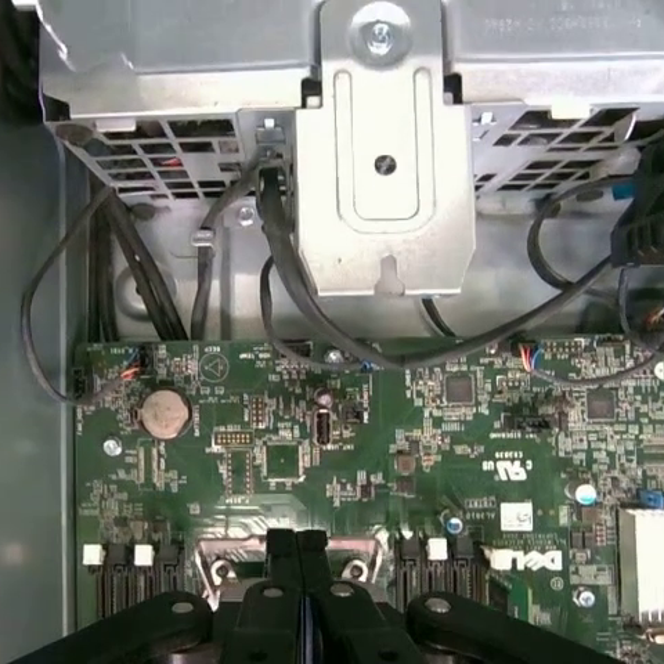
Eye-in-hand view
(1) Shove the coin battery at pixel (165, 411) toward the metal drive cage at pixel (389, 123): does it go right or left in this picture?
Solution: right
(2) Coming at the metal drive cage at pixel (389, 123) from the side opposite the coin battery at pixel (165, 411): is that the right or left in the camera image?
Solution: right
